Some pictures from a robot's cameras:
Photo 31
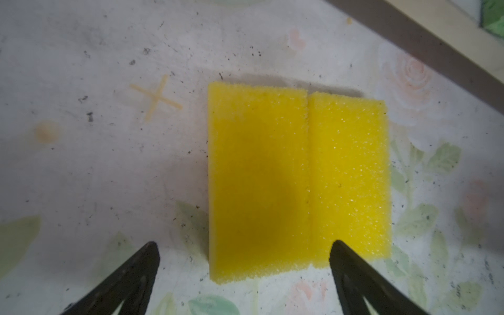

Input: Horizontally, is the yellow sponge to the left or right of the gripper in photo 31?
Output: Right
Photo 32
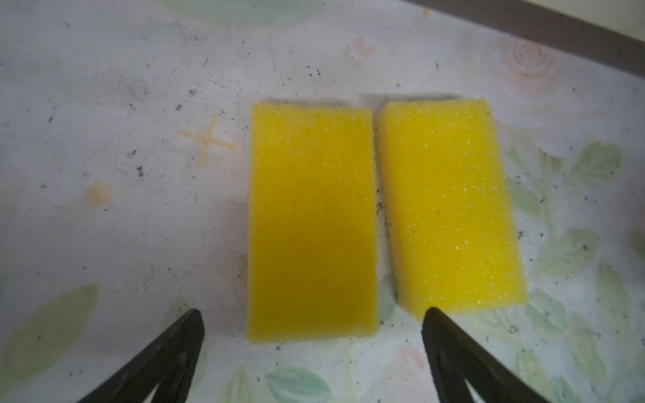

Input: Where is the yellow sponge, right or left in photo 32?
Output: Right
